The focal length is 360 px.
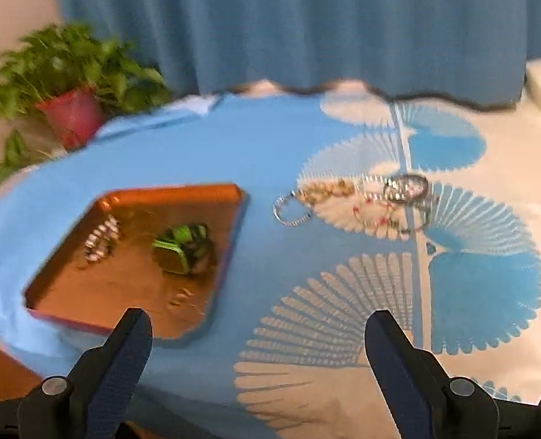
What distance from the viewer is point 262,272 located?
37.6 cm

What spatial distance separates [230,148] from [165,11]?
0.391 m

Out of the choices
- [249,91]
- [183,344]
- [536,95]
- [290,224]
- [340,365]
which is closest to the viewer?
[340,365]

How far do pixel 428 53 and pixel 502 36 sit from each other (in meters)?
0.158

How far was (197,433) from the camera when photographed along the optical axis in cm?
32.2

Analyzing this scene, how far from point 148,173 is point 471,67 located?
2.082 feet

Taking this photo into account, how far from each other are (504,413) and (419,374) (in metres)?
0.026

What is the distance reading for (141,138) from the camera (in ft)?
2.316

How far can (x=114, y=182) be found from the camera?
1.887ft

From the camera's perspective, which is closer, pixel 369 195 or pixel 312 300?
pixel 312 300

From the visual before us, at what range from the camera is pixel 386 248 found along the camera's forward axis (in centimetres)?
37.8

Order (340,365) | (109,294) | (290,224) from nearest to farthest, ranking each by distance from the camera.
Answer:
(340,365)
(109,294)
(290,224)

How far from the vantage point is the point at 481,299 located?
0.987ft

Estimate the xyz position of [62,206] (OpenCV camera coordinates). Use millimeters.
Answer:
(-347, -21, 528)

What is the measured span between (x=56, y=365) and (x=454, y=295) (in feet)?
1.453

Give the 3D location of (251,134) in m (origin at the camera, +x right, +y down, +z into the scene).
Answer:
(-0.034, -0.157, 0.649)

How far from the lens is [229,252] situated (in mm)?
399

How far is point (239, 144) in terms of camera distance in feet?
2.037

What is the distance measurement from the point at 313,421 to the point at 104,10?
0.906 metres

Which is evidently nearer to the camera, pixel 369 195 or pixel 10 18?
pixel 369 195

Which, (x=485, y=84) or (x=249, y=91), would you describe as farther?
(x=249, y=91)

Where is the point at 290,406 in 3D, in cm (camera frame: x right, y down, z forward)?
(1.7, 15.0, 26.2)

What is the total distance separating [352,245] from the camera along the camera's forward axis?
0.388m
